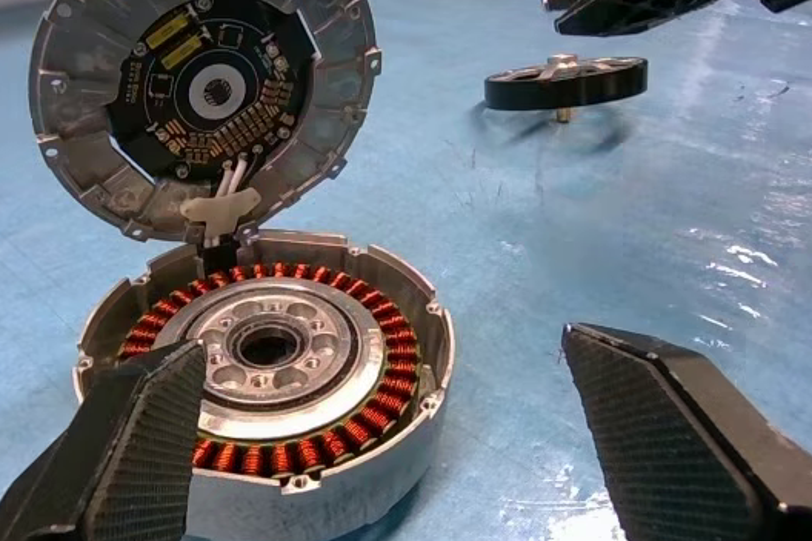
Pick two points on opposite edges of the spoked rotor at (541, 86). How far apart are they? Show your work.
True size ≈ 7.8 cm
Opposite edges: (485, 84), (643, 91)
Size in pixels = √((643 - 485)² + (91 - 84)²) = 158 px
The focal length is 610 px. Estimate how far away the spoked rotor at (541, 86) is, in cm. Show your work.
Distance from the camera = focal length · true size / size in pixels = 610 · 7.8 / 158 = 30.1 cm
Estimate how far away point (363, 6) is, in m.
0.154
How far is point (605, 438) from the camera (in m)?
0.095
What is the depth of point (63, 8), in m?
0.121
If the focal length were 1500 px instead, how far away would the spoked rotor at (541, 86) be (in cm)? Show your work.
Distance from the camera = focal length · true size / size in pixels = 1500 · 7.8 / 158 = 74.1 cm
